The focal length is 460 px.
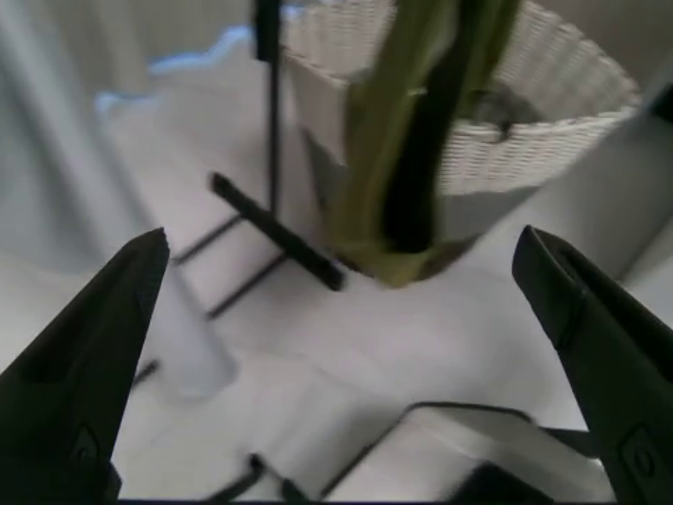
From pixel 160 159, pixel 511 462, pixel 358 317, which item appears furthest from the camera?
pixel 160 159

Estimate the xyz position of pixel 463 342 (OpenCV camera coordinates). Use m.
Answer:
(0.252, 0.181, 0.930)

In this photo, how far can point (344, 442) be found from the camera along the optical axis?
79.6 centimetres

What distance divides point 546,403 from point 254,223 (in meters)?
0.69

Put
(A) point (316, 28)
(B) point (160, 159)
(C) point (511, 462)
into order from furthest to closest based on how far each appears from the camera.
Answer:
(B) point (160, 159) → (A) point (316, 28) → (C) point (511, 462)

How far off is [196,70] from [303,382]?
3.100 ft

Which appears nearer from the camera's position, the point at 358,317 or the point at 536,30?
the point at 536,30

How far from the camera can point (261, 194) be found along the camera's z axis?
3.492 feet

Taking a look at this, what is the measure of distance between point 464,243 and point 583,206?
48.7 centimetres

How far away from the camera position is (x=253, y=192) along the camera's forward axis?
3.490 ft

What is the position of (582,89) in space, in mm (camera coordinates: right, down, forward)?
(395, -264, 760)

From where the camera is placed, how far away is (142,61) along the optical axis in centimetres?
110.8

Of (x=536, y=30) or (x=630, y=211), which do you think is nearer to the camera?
(x=536, y=30)

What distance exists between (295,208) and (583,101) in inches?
23.32

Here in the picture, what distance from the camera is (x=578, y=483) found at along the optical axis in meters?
0.55

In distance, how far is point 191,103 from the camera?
1.21 m

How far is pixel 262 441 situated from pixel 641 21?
128.7 cm

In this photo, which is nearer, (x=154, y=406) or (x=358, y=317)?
(x=154, y=406)

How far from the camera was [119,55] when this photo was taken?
1.08 meters

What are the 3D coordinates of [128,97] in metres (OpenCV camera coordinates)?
(-0.558, -0.415, 1.178)

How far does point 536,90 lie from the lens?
82.5 centimetres

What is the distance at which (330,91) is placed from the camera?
0.63 metres

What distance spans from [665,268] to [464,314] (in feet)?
1.15
